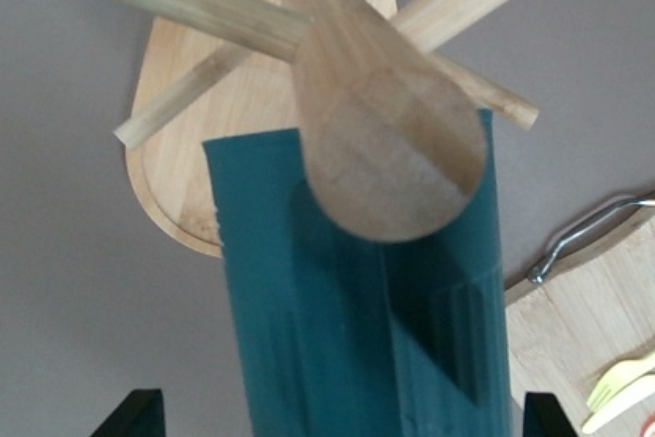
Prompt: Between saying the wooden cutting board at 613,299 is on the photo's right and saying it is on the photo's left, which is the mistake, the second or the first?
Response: the second

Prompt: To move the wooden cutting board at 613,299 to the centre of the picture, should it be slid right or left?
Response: left

